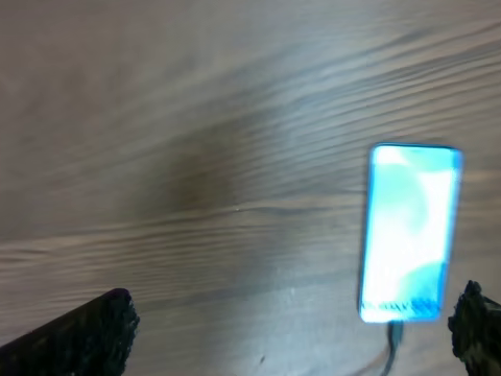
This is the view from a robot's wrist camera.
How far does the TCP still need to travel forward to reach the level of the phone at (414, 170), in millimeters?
Approximately 191 mm.
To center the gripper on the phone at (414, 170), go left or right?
Right, as far as I can tell.
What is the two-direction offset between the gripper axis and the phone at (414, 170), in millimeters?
Shift 96 mm right and 39 mm down.
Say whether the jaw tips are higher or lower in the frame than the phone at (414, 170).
The jaw tips are lower in the frame.
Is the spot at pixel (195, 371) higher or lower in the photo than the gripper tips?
The spot at pixel (195, 371) is lower in the photo.
